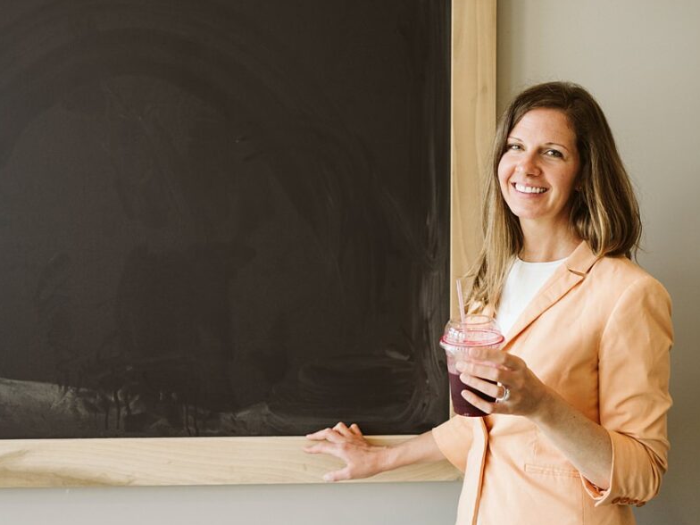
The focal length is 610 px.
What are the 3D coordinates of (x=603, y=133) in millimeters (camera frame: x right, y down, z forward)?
(499, -255, 1216)

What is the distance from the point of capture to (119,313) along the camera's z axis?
4.85ft

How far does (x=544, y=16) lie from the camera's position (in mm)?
1562

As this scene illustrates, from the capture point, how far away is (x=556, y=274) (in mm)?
1209

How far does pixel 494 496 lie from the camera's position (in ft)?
4.05

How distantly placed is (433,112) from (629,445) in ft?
2.85

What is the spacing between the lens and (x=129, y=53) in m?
1.47

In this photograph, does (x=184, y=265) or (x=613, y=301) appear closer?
(x=613, y=301)

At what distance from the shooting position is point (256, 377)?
151cm

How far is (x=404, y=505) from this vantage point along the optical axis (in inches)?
62.3

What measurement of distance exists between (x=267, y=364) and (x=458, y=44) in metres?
0.92

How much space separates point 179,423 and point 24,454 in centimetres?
37

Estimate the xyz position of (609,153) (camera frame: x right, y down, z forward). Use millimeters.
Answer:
(508, -215, 1209)

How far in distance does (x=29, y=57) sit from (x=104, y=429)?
91 cm

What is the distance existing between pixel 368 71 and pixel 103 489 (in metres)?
1.23

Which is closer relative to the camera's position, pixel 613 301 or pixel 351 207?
pixel 613 301

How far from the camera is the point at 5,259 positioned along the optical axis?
1457mm

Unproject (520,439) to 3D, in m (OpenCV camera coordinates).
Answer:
(0.33, 0.34, 1.20)

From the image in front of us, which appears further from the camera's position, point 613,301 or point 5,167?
point 5,167

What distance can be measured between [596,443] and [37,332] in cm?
125

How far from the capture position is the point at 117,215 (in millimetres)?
1475
